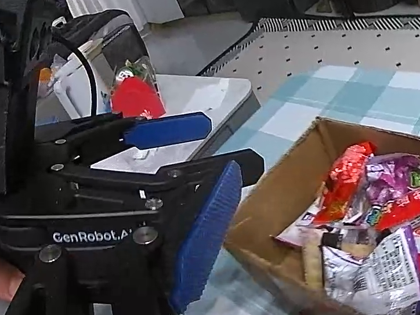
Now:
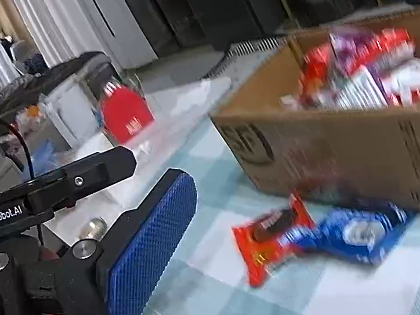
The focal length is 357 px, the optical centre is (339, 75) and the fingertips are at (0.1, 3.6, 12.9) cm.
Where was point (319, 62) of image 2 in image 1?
[348, 182]
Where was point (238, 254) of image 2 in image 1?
out of view
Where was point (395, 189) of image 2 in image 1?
out of view
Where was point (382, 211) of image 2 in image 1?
out of view
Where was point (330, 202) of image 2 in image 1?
out of view
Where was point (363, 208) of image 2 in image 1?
out of view
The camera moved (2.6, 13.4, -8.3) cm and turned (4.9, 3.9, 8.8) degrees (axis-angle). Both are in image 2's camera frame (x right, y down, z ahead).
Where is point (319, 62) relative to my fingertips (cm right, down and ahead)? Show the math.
Match in image 1: (348, 182)
Lens distortion: small
Corrected for the turn = (348, 182) rotated by (-4.9, -3.9, -8.8) degrees = (343, 215)
Disparity in y = 215 − 62 = 153 px
Pixels from centre = 215 − 75 = 140 px
Depth = (focal length × move down − pixels from centre × move ahead) / disparity = (357 × 13.4 − 140 × (-8.3)) / 153 = (4783.8 − (-1162)) / 153 = 5945.8 / 153 = 38.9 cm
Right of the camera = (x − centre x) × depth / focal length = (319 − 339) × 38.9 / 357 = -2.2 cm
Down from the camera = (y − centre y) × depth / focal length = (62 − 75) × 38.9 / 357 = -1.4 cm
From the fingertips = (right, down, depth) − fingertips = (-2.2, -1.4, 38.9) − (0.1, 3.6, 12.9) = (-2.3, -5.0, 26.0) cm
Between the fingers? no
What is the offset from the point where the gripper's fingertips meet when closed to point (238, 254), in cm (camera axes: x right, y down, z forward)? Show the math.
Match in image 1: out of view, so can't triangulate
Depth ≈ 31.4 cm
Right of the camera ≈ -10.1 cm
Down from the camera ≈ 18.0 cm
From the fingertips = (right, down, depth) − fingertips = (-10.1, 18.0, 31.4) − (0.1, 3.6, 12.9) = (-10.2, 14.4, 18.5) cm
Between the fingers? no
